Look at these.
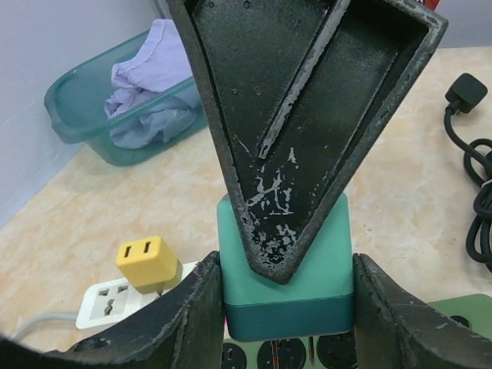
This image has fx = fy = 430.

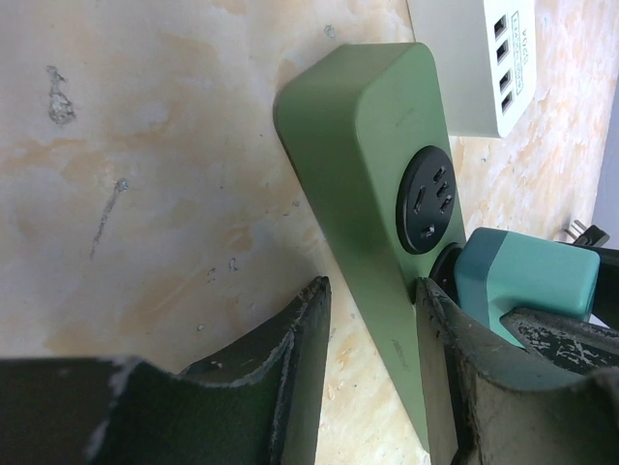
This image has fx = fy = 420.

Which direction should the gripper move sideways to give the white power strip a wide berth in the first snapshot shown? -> right
